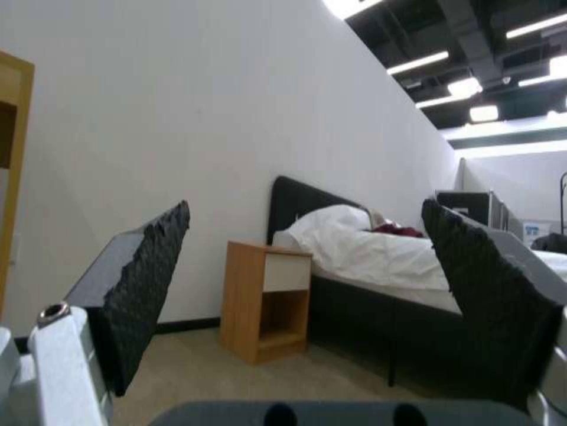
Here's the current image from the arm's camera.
the spot at pixel 321,338 or the spot at pixel 340,249 farther away	the spot at pixel 321,338
straight-line distance the spot at pixel 340,249 to the spot at pixel 321,338	1.8 ft
the spot at pixel 483,112 depth	17.9 ft
the spot at pixel 423,21 depth from viewpoint	14.4 ft
the spot at pixel 146,113 depth (from camera)	4.7 ft
the spot at pixel 435,176 distance from viewpoint	12.8 ft
the spot at pixel 550,39 depth (from camera)	13.7 ft
